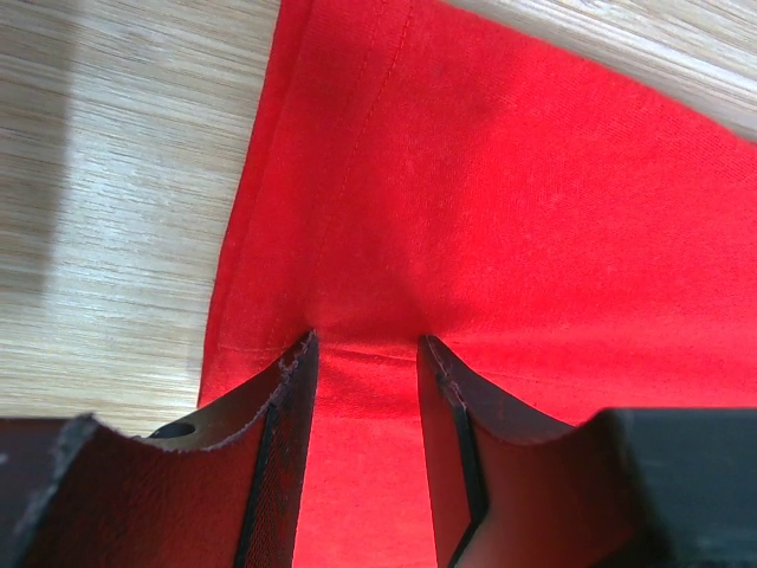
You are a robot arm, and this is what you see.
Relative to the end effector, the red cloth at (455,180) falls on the right.
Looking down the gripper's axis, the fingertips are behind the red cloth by 2.7 cm.
